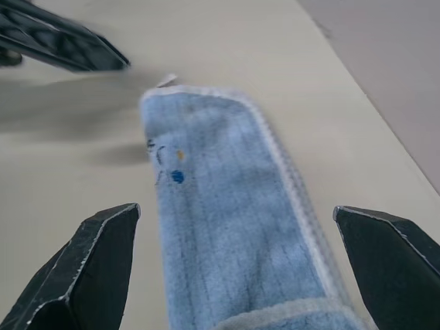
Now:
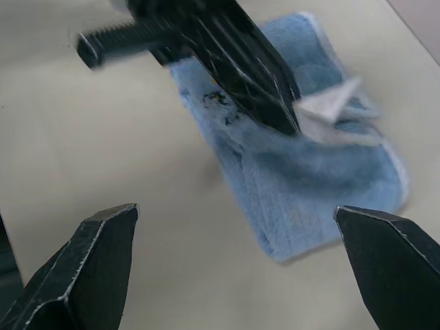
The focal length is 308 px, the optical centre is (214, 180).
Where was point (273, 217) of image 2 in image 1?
out of view
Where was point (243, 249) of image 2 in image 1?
out of view
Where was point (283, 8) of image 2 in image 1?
[328, 217]
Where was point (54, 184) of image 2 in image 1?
out of view
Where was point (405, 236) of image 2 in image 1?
on the gripper
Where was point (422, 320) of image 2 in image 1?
on the gripper
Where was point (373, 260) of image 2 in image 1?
on the gripper
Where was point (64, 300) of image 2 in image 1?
on the gripper
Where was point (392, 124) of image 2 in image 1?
out of view
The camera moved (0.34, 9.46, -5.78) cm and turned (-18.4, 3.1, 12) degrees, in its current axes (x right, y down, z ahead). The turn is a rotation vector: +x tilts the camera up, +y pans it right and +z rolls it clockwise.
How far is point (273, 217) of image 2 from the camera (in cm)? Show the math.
Same point in image 1: out of view, so can't triangulate
Estimated depth ≈ 22.4 cm
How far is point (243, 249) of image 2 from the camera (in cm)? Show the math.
Same point in image 1: out of view, so can't triangulate
Estimated depth ≈ 21.8 cm
